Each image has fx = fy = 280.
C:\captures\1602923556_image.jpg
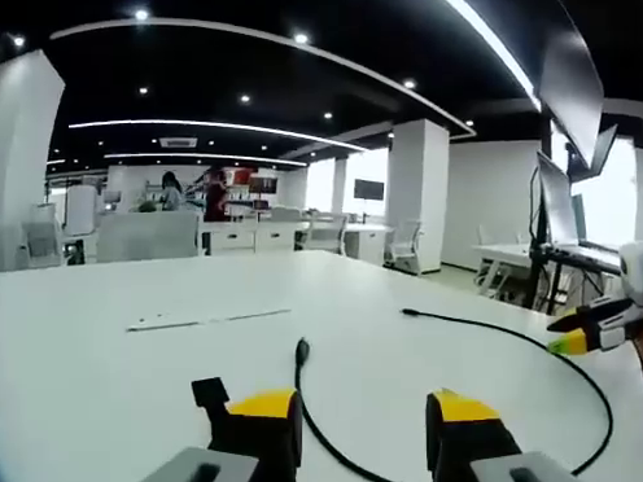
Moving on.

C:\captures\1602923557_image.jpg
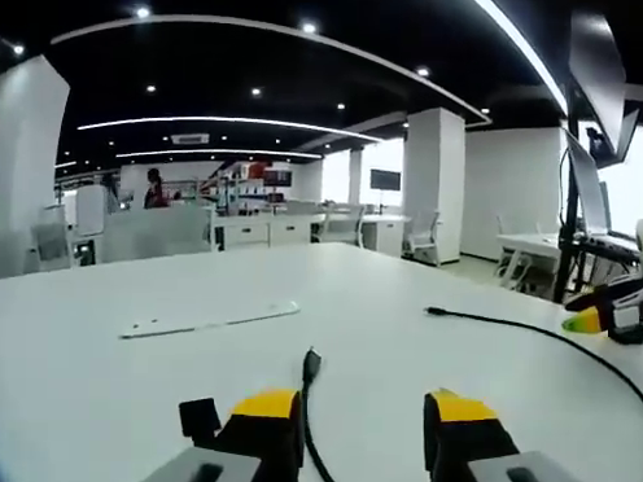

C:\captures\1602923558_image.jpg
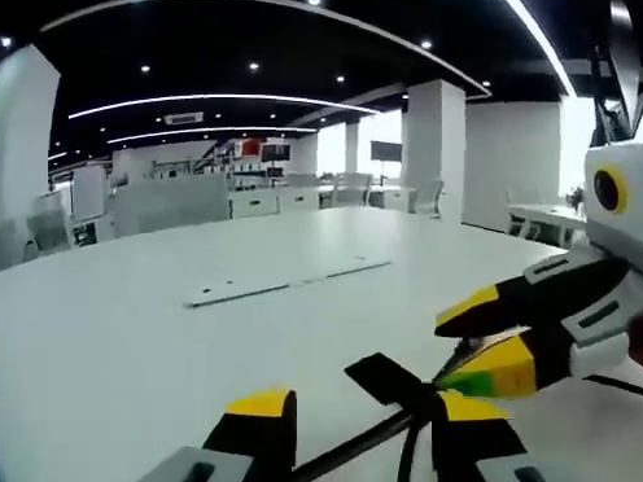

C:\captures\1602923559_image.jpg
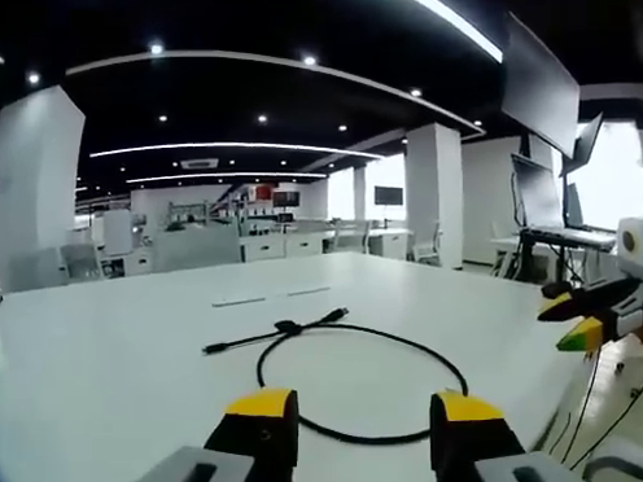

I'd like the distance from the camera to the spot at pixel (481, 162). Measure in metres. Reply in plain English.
Looking through the camera, the spot at pixel (481, 162) is about 4.70 m away.

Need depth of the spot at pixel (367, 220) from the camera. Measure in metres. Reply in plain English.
Along the camera's viewing axis, the spot at pixel (367, 220) is 3.09 m out.

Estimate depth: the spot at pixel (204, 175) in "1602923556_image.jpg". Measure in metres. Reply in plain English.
The camera is separated from the spot at pixel (204, 175) in "1602923556_image.jpg" by 6.08 m.

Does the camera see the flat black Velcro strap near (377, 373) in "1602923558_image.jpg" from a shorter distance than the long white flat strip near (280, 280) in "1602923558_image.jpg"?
yes

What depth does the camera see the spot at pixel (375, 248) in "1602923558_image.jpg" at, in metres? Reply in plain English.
The camera is separated from the spot at pixel (375, 248) in "1602923558_image.jpg" by 0.50 m.

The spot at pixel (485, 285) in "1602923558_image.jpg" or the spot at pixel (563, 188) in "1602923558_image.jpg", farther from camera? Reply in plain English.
Between the spot at pixel (485, 285) in "1602923558_image.jpg" and the spot at pixel (563, 188) in "1602923558_image.jpg", the greater distance from the camera belongs to the spot at pixel (563, 188) in "1602923558_image.jpg".

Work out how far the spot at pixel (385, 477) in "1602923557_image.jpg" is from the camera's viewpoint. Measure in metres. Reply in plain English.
The scene depth at the spot at pixel (385, 477) in "1602923557_image.jpg" is 0.13 m.

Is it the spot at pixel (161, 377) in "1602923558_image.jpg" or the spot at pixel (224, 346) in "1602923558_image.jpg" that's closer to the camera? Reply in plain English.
Of the spot at pixel (224, 346) in "1602923558_image.jpg" and the spot at pixel (161, 377) in "1602923558_image.jpg", the one nearer the lens is the spot at pixel (161, 377) in "1602923558_image.jpg".

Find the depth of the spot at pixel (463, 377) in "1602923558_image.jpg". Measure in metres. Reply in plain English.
The spot at pixel (463, 377) in "1602923558_image.jpg" sits 0.11 m from the camera.

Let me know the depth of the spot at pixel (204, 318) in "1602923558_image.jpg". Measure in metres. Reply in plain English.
Measured from the camera, the spot at pixel (204, 318) in "1602923558_image.jpg" is 0.25 m away.

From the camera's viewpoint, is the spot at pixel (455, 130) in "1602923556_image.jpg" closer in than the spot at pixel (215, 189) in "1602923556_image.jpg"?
yes

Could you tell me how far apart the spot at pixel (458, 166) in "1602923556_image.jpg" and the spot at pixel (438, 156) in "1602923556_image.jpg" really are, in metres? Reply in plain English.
The actual distance between the spot at pixel (458, 166) in "1602923556_image.jpg" and the spot at pixel (438, 156) in "1602923556_image.jpg" is close to 1.07 m.

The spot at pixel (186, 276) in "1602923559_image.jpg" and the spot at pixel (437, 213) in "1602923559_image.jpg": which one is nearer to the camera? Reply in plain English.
Depth-wise, of the spot at pixel (186, 276) in "1602923559_image.jpg" and the spot at pixel (437, 213) in "1602923559_image.jpg", the nearer is the spot at pixel (186, 276) in "1602923559_image.jpg".

